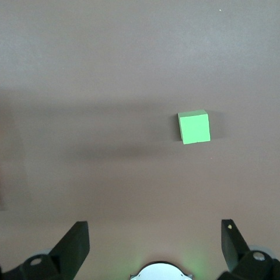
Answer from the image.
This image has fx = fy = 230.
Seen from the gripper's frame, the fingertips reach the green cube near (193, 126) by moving 62 mm right, 54 mm up and 322 mm forward.
